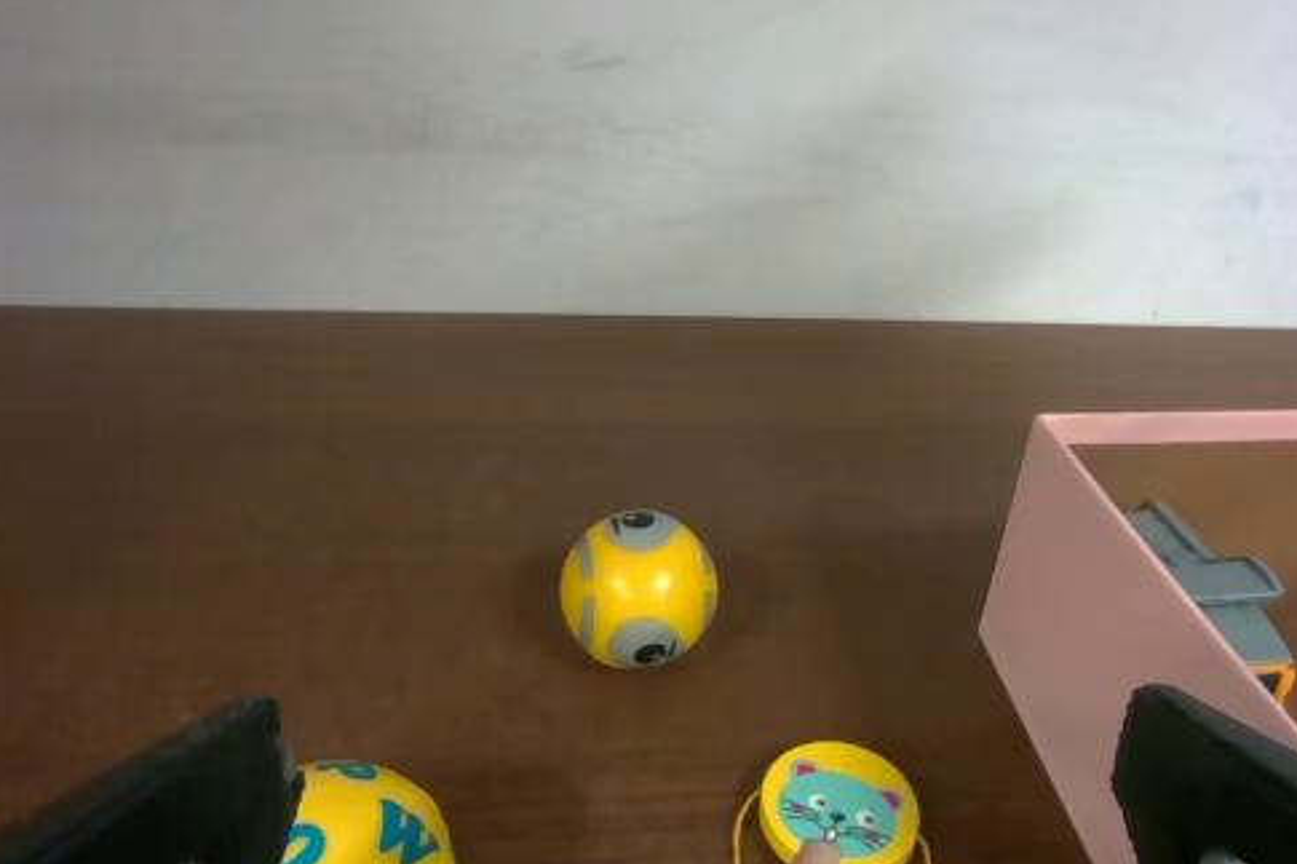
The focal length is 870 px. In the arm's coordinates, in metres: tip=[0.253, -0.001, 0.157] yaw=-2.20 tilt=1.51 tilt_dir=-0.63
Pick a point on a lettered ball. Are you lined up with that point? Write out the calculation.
Lettered ball: pixel (637, 565)
Spot straight below the gripper: below the picture
Gap right in the picture ≈ -0.022 m
Gap up in the picture ≈ 0.176 m
Picture right, in the arm's axes = (cos(yaw), sin(yaw)) = (cos(-2.20), sin(-2.20)) = (-0.589, -0.808)
Picture up, in the arm's axes = (-sin(yaw), cos(yaw)) = (0.808, -0.589)
Move = gap right · picture right + gap up · picture up = -0.022 · (-0.589, -0.808) + 0.176 · (0.808, -0.589) = (0.155, -0.086) m
New position = tip + move = (0.253, -0.001) + (0.155, -0.086) = (0.408, -0.087) m
Length of the move = √(0.155² + (-0.086)²) = 0.177 m
Lined up (within 0.02 m)? 0.177 ≥ 0.02, so no
